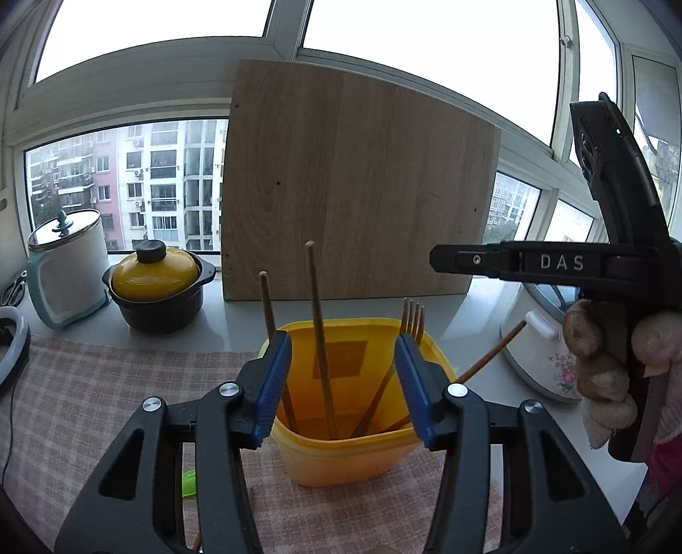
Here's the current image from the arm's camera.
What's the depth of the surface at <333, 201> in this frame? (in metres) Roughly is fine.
From the lens, the surface at <333, 201> is about 0.43 m away.
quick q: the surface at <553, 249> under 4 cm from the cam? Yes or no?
no
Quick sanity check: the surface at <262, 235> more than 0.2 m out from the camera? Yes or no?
yes
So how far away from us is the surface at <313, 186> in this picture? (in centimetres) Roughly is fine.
From the viewpoint of this photo, the surface at <313, 186> is 41 cm away.
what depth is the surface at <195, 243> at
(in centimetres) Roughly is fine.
The range from the camera to the surface at <195, 243> is 52 cm.
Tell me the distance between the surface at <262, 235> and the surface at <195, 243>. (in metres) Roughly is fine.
The surface at <262, 235> and the surface at <195, 243> sit about 0.22 m from each other.
